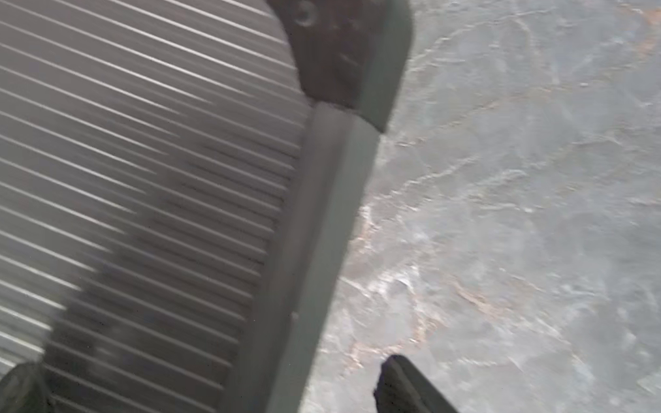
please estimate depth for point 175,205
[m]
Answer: 0.101 metres
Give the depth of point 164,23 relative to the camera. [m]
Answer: 0.100 metres
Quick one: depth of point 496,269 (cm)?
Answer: 23.7 centimetres
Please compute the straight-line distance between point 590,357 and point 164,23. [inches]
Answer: 9.3 inches
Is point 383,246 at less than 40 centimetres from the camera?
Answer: Yes
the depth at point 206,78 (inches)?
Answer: 4.1 inches
